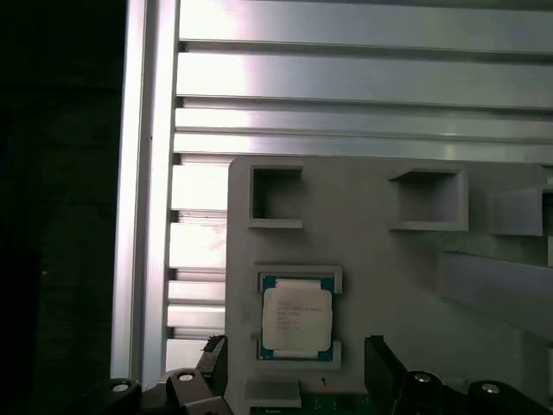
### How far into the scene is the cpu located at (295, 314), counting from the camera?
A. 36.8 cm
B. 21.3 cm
B

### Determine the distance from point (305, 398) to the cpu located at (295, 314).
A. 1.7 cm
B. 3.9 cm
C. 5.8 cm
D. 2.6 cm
C

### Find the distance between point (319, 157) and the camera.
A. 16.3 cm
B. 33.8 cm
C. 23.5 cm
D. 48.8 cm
C

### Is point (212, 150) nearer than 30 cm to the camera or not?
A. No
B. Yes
B

